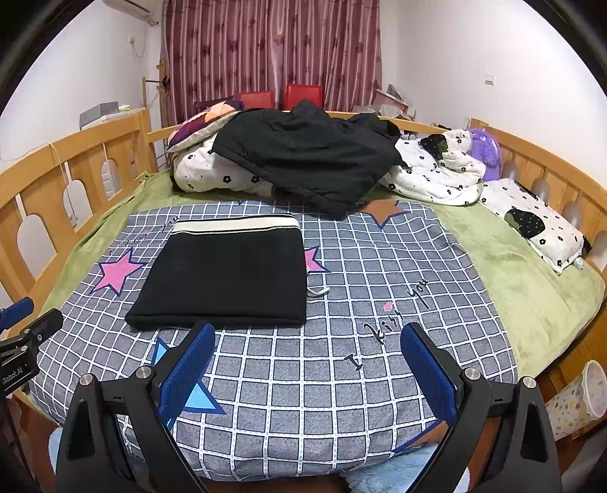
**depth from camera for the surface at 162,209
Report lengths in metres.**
Roughly 0.637 metres.

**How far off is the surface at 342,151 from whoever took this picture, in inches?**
Roughly 24.0 inches.

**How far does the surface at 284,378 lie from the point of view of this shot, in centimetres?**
Roughly 29.0 centimetres.

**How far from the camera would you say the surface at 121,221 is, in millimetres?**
Roughly 626 millimetres.

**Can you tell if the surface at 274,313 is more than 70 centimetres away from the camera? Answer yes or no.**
No.

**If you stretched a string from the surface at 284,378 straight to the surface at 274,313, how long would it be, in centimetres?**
Roughly 10.5 centimetres.

